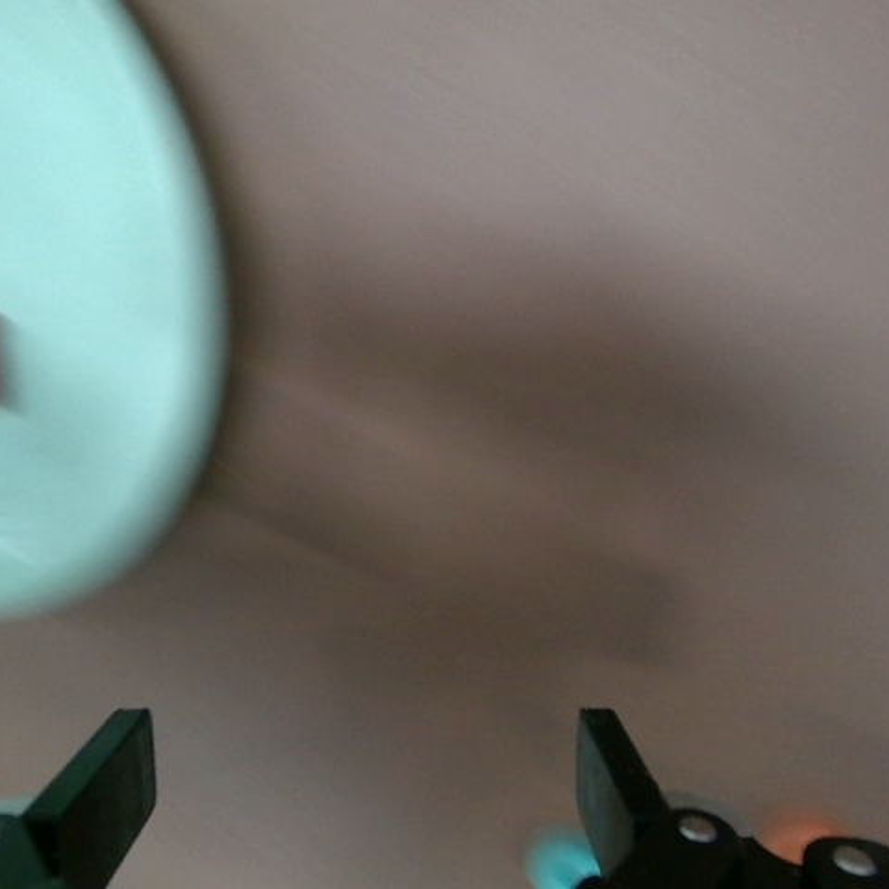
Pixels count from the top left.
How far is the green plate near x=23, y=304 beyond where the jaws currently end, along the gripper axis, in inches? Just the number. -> 1.6
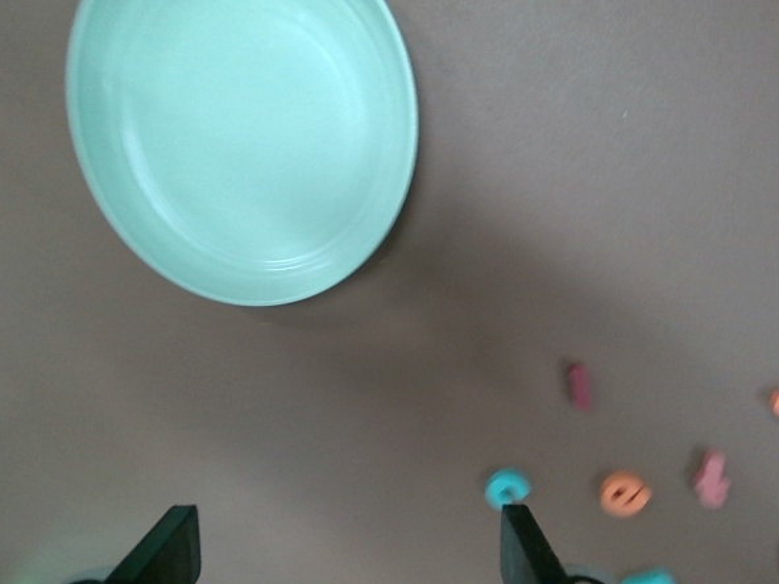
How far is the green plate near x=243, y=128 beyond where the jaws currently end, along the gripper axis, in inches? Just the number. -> 5.4
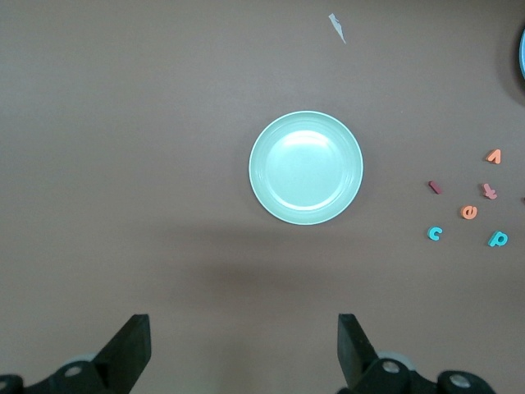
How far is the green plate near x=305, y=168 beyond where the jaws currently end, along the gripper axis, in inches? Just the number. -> 16.4
